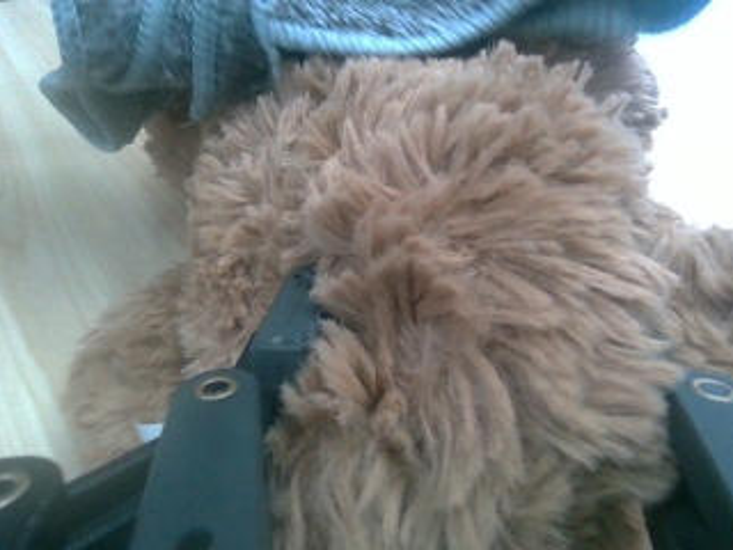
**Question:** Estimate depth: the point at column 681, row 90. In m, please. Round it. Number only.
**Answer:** 0.42

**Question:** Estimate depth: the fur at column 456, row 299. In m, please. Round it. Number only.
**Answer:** 0.08

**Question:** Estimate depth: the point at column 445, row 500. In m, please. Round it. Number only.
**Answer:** 0.07

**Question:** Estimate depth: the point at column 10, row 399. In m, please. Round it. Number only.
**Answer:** 0.17

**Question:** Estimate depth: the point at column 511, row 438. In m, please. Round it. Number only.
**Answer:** 0.07

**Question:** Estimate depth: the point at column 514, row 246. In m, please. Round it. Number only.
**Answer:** 0.08

